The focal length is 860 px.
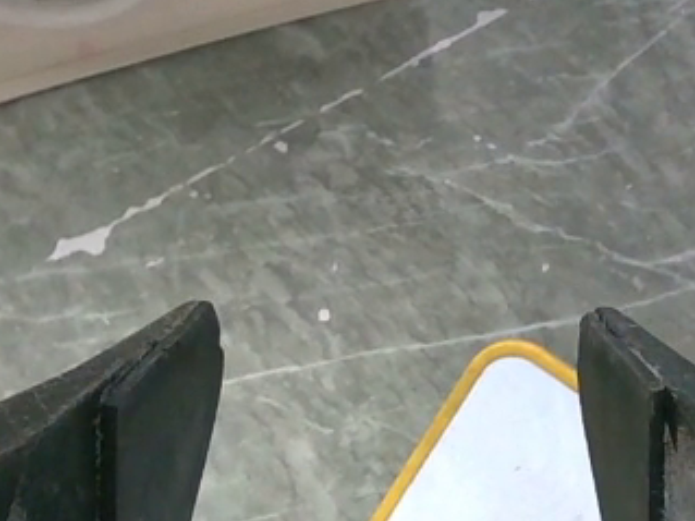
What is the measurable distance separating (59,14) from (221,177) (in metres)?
0.13

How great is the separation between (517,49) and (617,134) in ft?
0.29

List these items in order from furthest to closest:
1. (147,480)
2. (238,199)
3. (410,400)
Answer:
(238,199)
(410,400)
(147,480)

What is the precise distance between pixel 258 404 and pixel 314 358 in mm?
39

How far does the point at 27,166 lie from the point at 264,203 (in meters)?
0.15

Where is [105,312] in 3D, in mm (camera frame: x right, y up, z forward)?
(-138, -29, 509)

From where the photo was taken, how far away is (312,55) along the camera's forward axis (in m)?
0.56

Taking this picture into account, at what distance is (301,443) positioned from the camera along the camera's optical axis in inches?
18.63

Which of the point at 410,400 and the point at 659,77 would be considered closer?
the point at 410,400

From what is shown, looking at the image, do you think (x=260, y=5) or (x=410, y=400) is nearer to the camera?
(x=410, y=400)

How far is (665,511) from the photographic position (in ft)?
0.30

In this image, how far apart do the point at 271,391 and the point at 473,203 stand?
16.1cm

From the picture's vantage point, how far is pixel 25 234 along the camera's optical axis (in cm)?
53.0

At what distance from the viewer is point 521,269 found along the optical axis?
49.7 centimetres

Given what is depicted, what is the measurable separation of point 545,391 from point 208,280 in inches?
9.45

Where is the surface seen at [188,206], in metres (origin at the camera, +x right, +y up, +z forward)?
(-0.095, 0.033, 0.528)

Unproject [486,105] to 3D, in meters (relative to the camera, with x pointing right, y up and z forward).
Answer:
(0.089, 0.098, 0.536)

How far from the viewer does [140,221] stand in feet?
1.73

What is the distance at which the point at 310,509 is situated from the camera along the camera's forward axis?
0.46 m

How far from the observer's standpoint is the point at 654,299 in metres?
0.48

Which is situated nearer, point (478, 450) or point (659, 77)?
point (478, 450)

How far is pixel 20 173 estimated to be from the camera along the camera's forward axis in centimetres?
54.5

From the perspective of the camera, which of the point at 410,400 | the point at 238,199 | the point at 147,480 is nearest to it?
the point at 147,480
